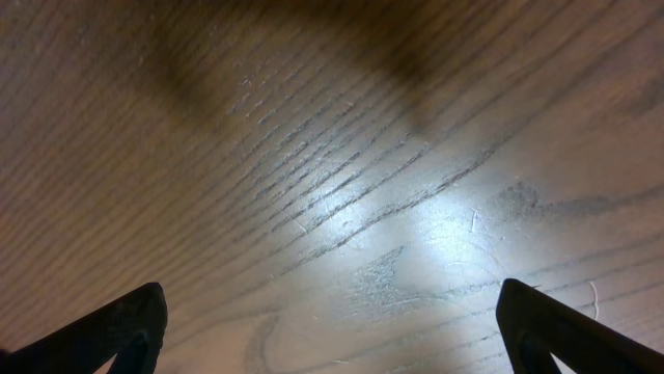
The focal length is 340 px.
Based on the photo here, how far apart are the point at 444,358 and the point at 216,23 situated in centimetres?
19.4

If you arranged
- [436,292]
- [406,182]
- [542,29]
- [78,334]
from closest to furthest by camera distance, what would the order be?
[78,334] → [542,29] → [406,182] → [436,292]

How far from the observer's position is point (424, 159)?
0.430 feet

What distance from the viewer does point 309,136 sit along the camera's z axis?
0.130 metres

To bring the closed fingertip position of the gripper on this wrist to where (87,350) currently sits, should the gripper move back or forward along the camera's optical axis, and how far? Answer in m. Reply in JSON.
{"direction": "back", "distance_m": 0.026}

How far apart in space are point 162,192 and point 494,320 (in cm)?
16.9

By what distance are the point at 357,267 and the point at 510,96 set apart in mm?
95

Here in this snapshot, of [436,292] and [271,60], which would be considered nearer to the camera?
[271,60]

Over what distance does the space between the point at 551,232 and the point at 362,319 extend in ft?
0.318

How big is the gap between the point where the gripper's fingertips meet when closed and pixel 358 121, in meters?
0.068

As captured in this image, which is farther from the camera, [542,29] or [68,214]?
[68,214]

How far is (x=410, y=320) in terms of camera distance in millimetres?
171

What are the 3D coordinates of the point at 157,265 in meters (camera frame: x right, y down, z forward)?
(-0.085, 0.039, 0.165)

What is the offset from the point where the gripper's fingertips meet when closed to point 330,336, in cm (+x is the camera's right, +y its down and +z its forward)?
(0.1, 4.6, 8.6)

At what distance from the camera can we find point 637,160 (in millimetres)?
125

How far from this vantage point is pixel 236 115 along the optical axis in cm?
12.8

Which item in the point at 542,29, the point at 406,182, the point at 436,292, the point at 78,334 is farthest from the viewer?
the point at 436,292

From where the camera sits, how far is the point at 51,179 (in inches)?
5.76

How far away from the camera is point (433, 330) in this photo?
0.570 feet

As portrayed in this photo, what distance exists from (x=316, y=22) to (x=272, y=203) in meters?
0.073

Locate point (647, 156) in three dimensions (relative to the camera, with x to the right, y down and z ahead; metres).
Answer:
(0.119, -0.011, 0.125)

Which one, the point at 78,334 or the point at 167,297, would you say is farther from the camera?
the point at 167,297

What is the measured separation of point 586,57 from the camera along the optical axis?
0.111 m

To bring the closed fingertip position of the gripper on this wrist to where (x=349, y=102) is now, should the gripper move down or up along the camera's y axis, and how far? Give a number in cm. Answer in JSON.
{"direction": "up", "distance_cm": 6.5}

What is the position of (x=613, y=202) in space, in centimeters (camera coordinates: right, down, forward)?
(11.4, 0.7, 13.4)

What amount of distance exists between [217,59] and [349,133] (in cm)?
5.4

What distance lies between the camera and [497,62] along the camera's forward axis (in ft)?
0.372
